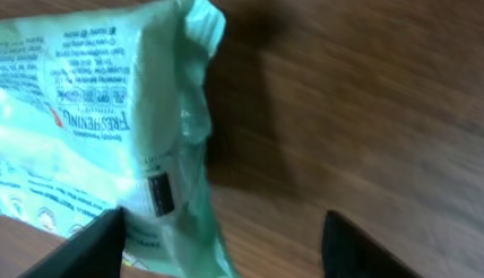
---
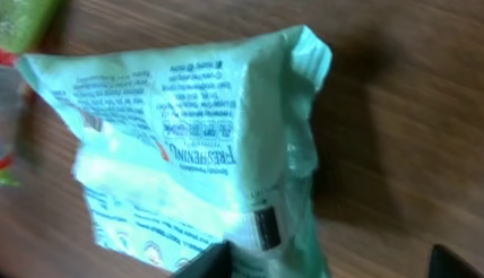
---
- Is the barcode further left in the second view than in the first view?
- No
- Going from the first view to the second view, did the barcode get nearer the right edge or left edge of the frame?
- Right edge
